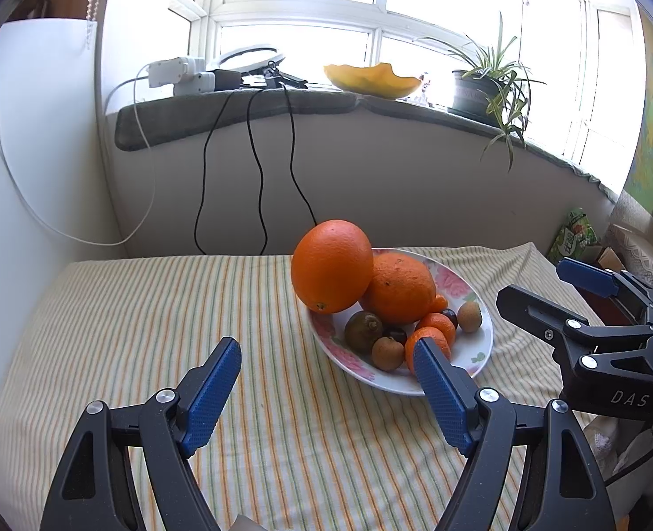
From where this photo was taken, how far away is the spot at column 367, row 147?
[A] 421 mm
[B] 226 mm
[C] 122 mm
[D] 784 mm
A
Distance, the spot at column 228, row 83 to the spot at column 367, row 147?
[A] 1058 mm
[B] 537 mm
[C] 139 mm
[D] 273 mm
D
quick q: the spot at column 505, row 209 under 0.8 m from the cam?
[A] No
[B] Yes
B
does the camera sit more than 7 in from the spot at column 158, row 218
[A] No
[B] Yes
B
